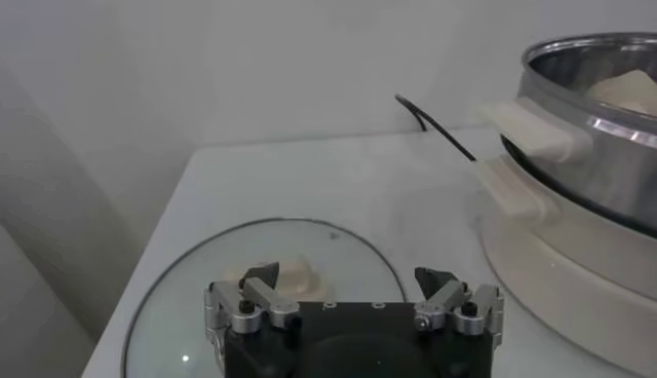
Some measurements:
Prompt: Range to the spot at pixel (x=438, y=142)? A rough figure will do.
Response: 64 cm

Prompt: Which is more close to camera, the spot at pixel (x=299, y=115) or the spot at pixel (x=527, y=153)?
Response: The spot at pixel (x=527, y=153)

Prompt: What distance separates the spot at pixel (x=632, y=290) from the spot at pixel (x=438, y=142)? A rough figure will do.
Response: 42 cm

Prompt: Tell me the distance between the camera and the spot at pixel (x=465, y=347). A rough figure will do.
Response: 14 cm

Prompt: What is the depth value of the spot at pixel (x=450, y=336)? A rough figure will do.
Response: 14 cm

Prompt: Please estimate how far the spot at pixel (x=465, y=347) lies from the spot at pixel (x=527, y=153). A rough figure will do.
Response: 16 cm

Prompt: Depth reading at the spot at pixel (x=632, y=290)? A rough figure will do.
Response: 25 cm

